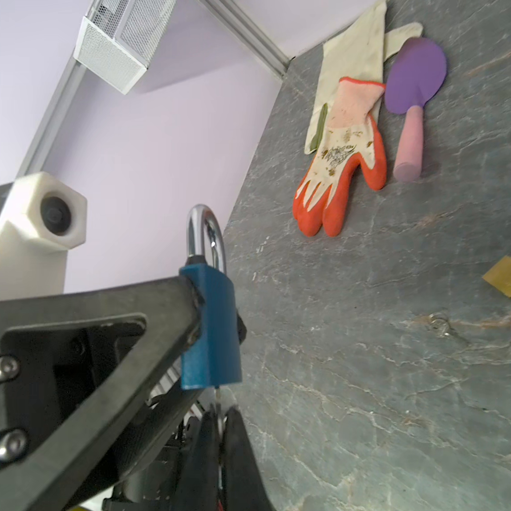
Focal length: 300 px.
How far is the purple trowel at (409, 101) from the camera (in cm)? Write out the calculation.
Actual span ≈ 14.5 cm
Edge pixels: (396, 153), (426, 38)
Span in the image = √((426 − 396)² + (153 − 38)²) = 119 px
Depth = focal length × actual span ÷ span in the image = 300 × 14.5 ÷ 119 = 36.6 cm
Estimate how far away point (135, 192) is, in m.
0.630
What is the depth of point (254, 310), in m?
0.496
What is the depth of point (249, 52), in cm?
72.1
